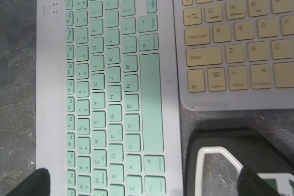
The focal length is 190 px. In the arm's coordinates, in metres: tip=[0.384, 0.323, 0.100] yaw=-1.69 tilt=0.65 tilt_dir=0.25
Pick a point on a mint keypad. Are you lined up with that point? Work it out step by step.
Mint keypad: pixel (108, 86)
Where the gripper would land if lowered vertically: (169, 147)
Gap right in the picture: about -0.061 m
Gap up in the picture: about 0.053 m
Picture right, in the arm's axes = (cos(yaw), sin(yaw)) = (cos(-1.69), sin(-1.69)) = (-0.119, -0.993)
Picture up, in the arm's axes = (-sin(yaw), cos(yaw)) = (0.993, -0.119)
Move = gap right * picture right + gap up * picture up = -0.061 * (-0.119, -0.993) + 0.053 * (0.993, -0.119) = (0.060, 0.054) m
New position = tip + move = (0.384, 0.323) + (0.060, 0.054) = (0.444, 0.377) m
Length of the move = sqrt(0.060^2 + 0.054^2) = 0.081 m
Lined up (within 0.02 m)? 0.081 >= 0.02, so no
